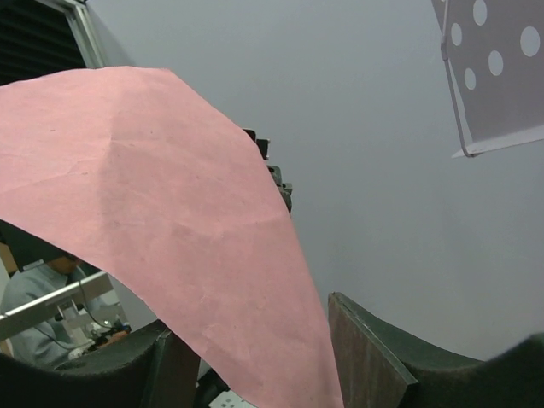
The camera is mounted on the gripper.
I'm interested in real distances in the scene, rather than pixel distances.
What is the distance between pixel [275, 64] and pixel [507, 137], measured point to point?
about 47.2 centimetres
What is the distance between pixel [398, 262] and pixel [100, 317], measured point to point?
about 87.8 centimetres
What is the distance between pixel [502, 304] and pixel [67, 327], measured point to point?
about 105.9 centimetres
